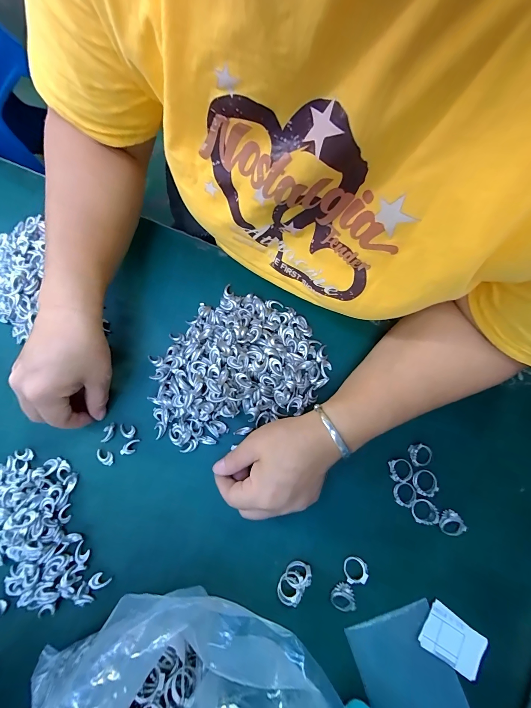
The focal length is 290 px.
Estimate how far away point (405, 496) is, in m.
0.276
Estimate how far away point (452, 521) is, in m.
0.270
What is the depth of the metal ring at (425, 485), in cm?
28.2
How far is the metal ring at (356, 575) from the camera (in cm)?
27.0
